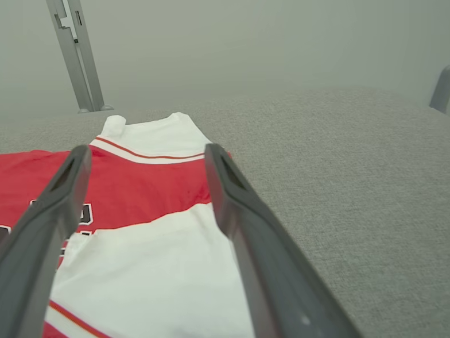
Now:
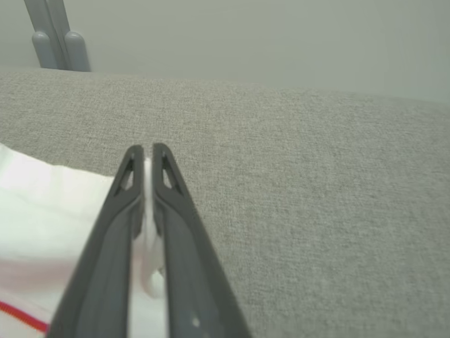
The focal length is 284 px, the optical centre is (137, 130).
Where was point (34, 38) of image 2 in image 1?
[79, 114]
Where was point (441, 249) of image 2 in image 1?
[327, 121]
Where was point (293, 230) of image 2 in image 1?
[257, 126]
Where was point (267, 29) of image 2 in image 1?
[236, 80]
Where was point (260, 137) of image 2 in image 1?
[236, 105]
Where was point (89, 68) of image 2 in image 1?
hidden
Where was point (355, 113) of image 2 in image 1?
[284, 91]
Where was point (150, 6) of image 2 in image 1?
[158, 78]
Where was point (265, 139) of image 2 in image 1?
[239, 105]
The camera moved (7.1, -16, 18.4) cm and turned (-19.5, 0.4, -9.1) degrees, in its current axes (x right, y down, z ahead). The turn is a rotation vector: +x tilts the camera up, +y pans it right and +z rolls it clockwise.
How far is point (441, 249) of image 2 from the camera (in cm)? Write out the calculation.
Match in image 1: (327, 121)
Lens distortion: too large to triangulate
Depth by eye ≈ 15.4 cm
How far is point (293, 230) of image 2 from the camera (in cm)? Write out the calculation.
Match in image 1: (257, 126)
Lens distortion: small
With the camera's turn undone = (257, 126) rotated by (19.5, -0.4, 9.1) degrees = (268, 46)
Parallax in y = 46 - 230 = -184 px
Pixels from centre = 46 - 130 = -84 px
Depth = (focal length × move down - pixels from centre × move ahead) / parallax = (284 × (-16) - (-84) × 18.4) / (-184) = (-4544 - (-1545.6)) / (-184) = -2998.4 / (-184) = 16.3 cm
